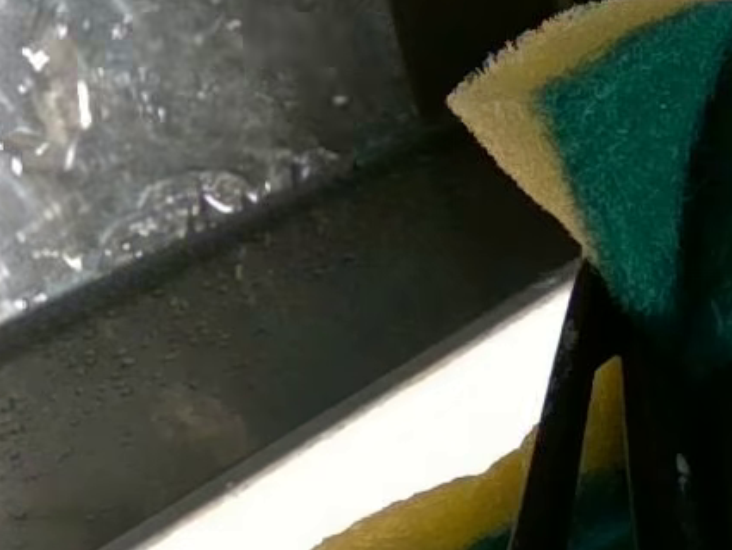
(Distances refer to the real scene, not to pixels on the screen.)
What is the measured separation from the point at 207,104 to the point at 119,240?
0.078 meters

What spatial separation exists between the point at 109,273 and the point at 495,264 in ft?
0.646

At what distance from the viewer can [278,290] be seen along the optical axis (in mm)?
499

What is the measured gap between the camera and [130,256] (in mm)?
557

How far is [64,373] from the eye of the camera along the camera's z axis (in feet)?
1.609

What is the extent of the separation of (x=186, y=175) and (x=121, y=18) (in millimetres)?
76

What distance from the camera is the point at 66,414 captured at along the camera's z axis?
0.455 meters

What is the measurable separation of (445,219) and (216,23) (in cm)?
15.3

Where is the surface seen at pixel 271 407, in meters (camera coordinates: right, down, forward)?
(-0.032, 0.047, 0.407)

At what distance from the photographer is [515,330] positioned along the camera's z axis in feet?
1.332

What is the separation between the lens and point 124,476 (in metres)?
0.394

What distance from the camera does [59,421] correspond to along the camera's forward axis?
451 mm

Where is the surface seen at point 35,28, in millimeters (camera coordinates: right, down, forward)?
(-141, -107, 533)

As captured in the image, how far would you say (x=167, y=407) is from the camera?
434 mm

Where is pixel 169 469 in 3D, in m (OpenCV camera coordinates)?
(-0.063, 0.065, 0.389)

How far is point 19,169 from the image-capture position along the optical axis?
535mm
